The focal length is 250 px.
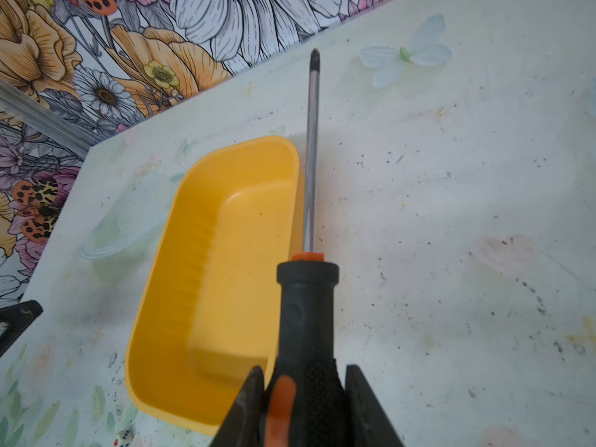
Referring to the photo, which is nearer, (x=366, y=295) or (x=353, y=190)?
(x=366, y=295)

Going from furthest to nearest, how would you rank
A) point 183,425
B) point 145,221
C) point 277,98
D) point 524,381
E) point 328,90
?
1. point 145,221
2. point 277,98
3. point 328,90
4. point 183,425
5. point 524,381

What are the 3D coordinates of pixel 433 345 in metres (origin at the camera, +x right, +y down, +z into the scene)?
(0.100, 0.085, 0.180)

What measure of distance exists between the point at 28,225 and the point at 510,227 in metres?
0.897

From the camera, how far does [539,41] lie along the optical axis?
0.766ft

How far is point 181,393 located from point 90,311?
0.257 meters

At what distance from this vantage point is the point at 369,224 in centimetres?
23.7

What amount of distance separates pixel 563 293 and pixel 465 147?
12.8cm

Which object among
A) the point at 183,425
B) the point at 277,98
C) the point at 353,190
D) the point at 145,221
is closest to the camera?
the point at 183,425

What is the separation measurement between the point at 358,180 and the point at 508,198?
0.412 ft

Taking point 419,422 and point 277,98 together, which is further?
point 277,98

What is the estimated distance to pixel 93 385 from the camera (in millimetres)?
322

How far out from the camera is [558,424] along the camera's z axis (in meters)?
0.139

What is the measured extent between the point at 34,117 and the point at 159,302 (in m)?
0.704

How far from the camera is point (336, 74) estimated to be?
33.7cm

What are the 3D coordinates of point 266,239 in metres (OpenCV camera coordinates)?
(-0.035, 0.018, 0.281)

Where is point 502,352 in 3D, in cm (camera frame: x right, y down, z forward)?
(13.8, 8.1, 16.2)

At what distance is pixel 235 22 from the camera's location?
45.5cm

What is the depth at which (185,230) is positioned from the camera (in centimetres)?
29.5

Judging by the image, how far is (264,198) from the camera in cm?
30.5

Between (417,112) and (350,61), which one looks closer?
(417,112)

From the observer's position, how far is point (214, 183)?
0.321 m

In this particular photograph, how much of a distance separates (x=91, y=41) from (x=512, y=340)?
0.751 meters
